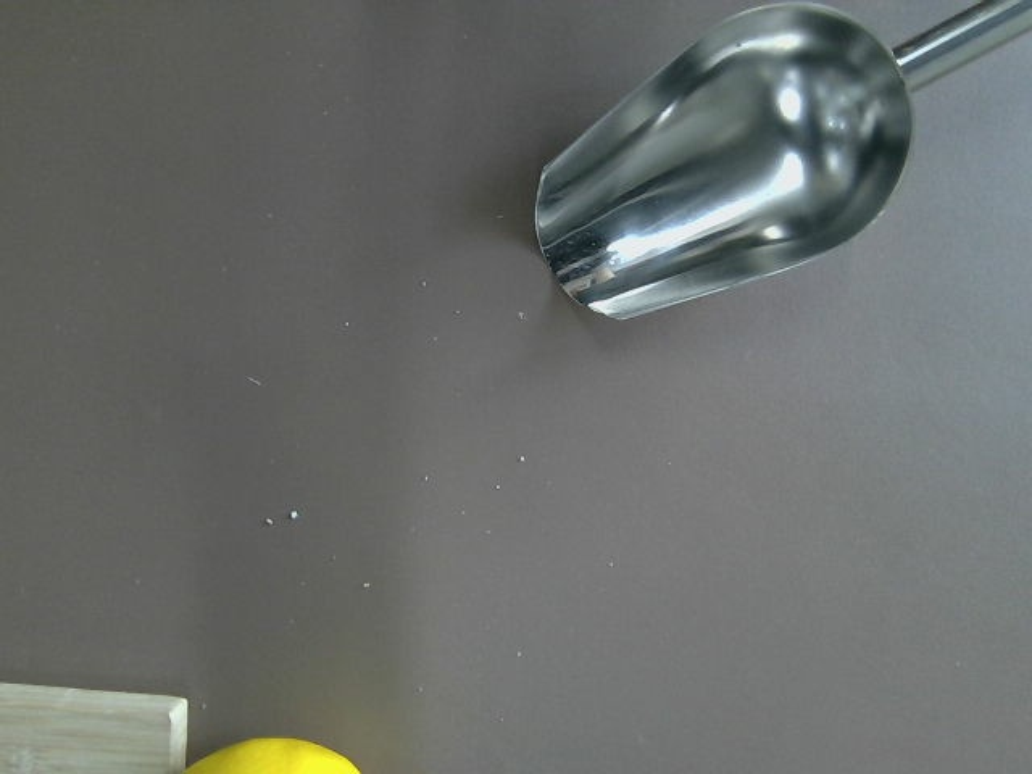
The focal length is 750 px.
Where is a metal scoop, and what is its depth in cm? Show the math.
Location: (758, 152)
Endpoints: (708, 32), (862, 227)
Span in pixels = sqrt((862 - 708)^2 + (227 - 32)^2) = 248 px
True span ≈ 9.7 cm
Distance from the camera = focal length * true span / span in pixels = 750 * 9.7 / 248 = 29.3 cm
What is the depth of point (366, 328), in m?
0.326
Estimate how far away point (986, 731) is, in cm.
34.3
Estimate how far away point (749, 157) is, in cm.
30.2
